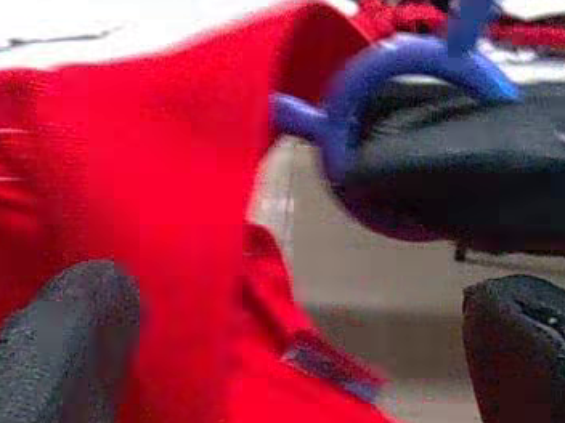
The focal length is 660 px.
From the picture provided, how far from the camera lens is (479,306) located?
95 mm

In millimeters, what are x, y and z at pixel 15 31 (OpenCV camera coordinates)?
(-303, -203, 722)

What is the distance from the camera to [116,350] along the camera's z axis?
87mm

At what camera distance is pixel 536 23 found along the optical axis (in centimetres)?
69.8

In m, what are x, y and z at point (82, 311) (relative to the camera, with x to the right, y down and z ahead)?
(-0.025, 0.013, 0.078)

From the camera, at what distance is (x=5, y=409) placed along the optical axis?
2.37 inches

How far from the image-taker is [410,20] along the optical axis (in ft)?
2.267

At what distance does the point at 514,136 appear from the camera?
0.112 meters

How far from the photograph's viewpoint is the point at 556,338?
7.6cm

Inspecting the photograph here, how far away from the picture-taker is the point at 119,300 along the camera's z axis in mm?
91

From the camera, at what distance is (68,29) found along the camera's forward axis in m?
0.744
